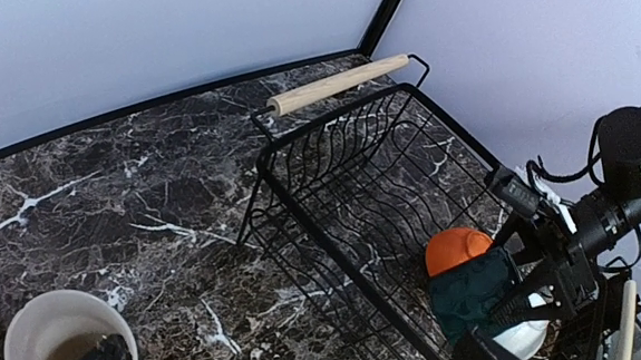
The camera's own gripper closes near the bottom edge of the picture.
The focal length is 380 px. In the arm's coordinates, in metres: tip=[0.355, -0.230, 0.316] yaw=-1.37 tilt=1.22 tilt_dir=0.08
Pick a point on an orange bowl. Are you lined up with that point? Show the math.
Orange bowl: at (452, 247)
Where the gripper would land, going straight down: below the image
Gap right in the image ~ 0.300 m
Gap up in the image ~ 0.211 m
Image right, in the arm's axes = (cos(yaw), sin(yaw)) = (cos(-1.37), sin(-1.37)) = (0.199, -0.980)
Image up, in the arm's axes = (-sin(yaw), cos(yaw)) = (0.980, 0.199)
Move = gap right * image right + gap up * image up = 0.300 * (0.199, -0.980) + 0.211 * (0.980, 0.199) = (0.266, -0.252) m
Target = tip + move = (0.355, -0.230) + (0.266, -0.252) = (0.621, -0.482) m
Length of the move = sqrt(0.266**2 + (-0.252)**2) = 0.366 m
Lined up (within 0.02 m)? 0.366 >= 0.02, so no
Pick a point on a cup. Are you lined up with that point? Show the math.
Cup: at (62, 323)
Where the gripper would land, going straight down: below the image
Gap right in the image ~ -0.119 m
Gap up in the image ~ 0.051 m
Image right, in the arm's axes = (cos(yaw), sin(yaw)) = (cos(-1.37), sin(-1.37)) = (0.199, -0.980)
Image up, in the arm's axes = (-sin(yaw), cos(yaw)) = (0.980, 0.199)
Move = gap right * image right + gap up * image up = -0.119 * (0.199, -0.980) + 0.051 * (0.980, 0.199) = (0.026, 0.127) m
Target = tip + move = (0.355, -0.230) + (0.026, 0.127) = (0.381, -0.103) m
Length of the move = sqrt(0.026**2 + 0.127**2) = 0.130 m
Lined up (within 0.02 m)? 0.130 >= 0.02, so no
